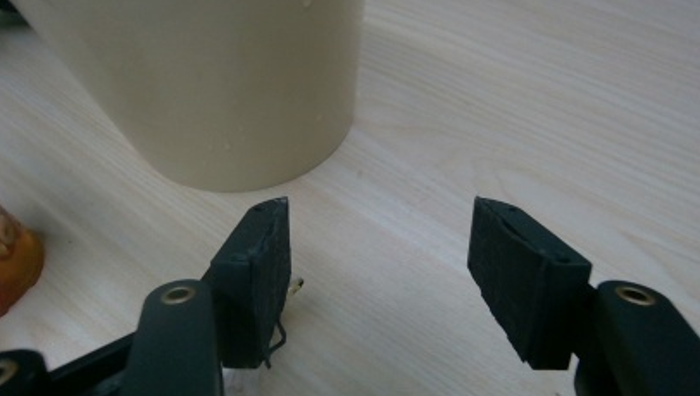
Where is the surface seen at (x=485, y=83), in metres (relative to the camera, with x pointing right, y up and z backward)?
(0.091, 0.077, -0.253)

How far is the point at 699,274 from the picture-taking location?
0.592 feet

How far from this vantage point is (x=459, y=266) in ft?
0.58

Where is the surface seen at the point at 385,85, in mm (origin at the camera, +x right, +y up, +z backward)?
(23, 74, -247)

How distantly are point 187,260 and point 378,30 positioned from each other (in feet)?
0.70

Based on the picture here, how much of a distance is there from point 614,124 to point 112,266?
29.4 centimetres

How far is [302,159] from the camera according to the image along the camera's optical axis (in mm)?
193

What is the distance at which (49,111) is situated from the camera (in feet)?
0.72

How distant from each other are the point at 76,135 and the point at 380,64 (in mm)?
191

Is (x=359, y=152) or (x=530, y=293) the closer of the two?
(x=530, y=293)

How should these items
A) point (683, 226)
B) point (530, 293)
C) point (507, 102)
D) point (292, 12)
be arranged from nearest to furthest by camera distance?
point (530, 293)
point (292, 12)
point (683, 226)
point (507, 102)

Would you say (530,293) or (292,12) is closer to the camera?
(530,293)

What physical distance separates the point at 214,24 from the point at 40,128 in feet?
0.54

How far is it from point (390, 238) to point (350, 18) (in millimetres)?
101

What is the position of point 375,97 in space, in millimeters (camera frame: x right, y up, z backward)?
(16, 64, -240)

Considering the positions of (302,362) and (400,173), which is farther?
(400,173)

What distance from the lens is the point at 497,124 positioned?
0.760ft

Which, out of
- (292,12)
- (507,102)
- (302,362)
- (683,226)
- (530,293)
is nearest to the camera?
(530,293)

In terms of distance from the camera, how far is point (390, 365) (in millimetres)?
151

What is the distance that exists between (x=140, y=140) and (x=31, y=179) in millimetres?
74

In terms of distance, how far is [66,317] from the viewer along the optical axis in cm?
15.5

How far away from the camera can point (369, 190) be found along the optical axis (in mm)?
199

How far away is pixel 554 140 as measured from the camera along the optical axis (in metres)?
0.23
